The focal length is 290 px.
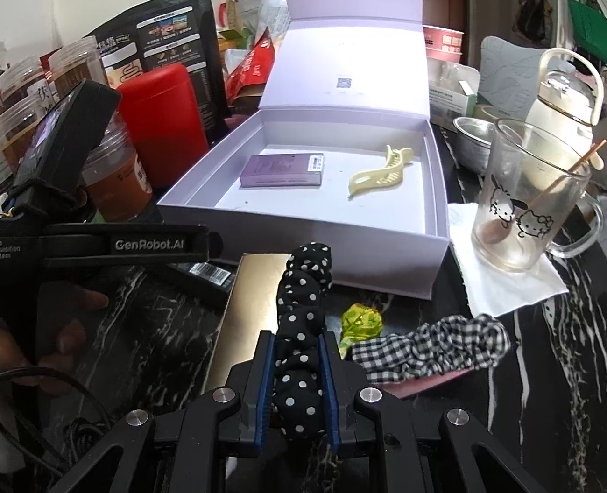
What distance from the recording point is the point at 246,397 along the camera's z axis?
74 millimetres

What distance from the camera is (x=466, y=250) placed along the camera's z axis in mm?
222

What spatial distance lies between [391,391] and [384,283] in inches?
3.15

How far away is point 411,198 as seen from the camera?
27.8cm

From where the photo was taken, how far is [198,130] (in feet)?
1.084

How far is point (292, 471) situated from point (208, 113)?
45.6 centimetres

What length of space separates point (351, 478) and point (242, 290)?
0.421 ft

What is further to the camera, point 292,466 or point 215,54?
point 215,54

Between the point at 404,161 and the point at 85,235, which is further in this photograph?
the point at 404,161

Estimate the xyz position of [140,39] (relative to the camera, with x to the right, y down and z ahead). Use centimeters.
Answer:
(-23.3, -30.8, 28.9)

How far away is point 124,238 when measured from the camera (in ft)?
0.362

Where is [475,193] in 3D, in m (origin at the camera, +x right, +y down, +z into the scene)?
(0.198, -0.063, 0.286)

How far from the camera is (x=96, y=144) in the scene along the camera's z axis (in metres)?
0.109

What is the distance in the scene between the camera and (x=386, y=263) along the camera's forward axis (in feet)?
0.607

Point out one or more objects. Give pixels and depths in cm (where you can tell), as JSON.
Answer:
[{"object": "yellow-green wrapper", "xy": [362, 320], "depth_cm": 16.5}, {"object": "checked scrunchie", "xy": [439, 346], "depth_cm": 13.3}, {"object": "purple pack", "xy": [285, 171], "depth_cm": 30.3}, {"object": "open lilac box", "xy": [303, 229], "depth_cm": 18.7}, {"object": "glass mug", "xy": [527, 206]}, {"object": "gold flat box", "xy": [252, 313], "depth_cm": 15.7}]

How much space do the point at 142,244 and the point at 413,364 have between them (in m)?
0.149

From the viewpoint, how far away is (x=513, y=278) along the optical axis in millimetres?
195

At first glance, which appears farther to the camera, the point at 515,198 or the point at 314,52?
the point at 314,52
